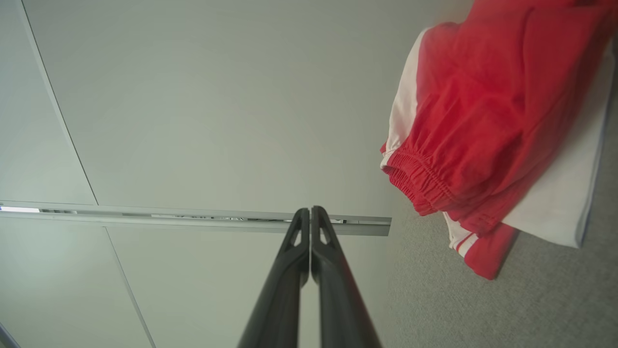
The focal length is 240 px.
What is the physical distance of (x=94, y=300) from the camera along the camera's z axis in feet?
3.205

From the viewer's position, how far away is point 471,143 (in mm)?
158

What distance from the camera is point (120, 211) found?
2.619ft

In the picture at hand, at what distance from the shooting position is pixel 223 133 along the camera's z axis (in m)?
0.683

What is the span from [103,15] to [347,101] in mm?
650

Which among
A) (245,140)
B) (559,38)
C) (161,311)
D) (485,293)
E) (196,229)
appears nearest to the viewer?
(559,38)

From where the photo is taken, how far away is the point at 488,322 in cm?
17.7

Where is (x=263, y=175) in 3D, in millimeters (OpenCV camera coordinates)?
(-137, -54, 731)

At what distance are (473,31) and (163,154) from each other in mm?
782

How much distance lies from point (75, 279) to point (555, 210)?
1.401 meters

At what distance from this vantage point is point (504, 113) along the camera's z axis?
14.6 cm

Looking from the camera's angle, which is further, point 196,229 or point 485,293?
point 196,229

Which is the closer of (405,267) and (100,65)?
(405,267)

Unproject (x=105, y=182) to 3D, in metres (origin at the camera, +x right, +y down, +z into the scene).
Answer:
(-0.660, -0.035, 0.758)

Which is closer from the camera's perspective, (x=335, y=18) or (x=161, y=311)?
(x=335, y=18)

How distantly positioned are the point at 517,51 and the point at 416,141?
9.7 centimetres

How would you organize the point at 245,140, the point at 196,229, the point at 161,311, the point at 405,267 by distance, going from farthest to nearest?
the point at 161,311 → the point at 196,229 → the point at 245,140 → the point at 405,267

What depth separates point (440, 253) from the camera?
0.811 feet

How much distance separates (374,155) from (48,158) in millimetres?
1008

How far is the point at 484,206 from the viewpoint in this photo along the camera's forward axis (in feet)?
0.566

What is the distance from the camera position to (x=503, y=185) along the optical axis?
0.507 ft

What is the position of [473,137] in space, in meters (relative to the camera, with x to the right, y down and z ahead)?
(0.111, -0.037, 0.157)

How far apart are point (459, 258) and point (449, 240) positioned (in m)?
0.022
